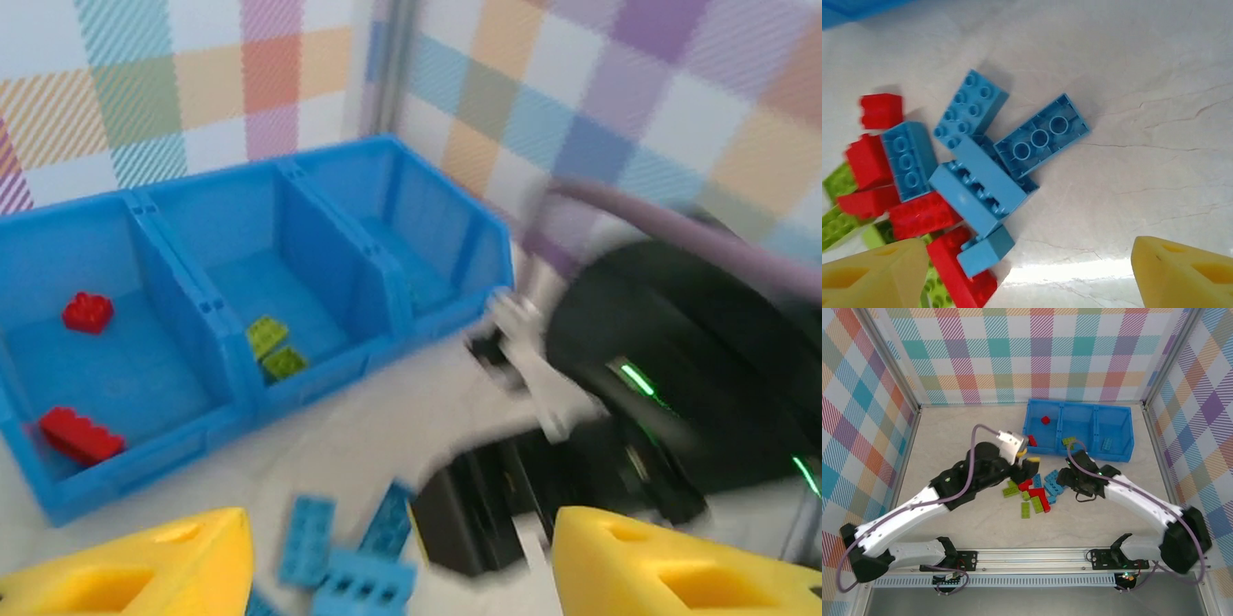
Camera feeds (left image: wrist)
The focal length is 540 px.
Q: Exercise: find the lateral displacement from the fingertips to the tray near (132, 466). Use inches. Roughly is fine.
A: 7 in left or so.
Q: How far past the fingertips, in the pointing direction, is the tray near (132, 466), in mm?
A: Around 227 mm to go.
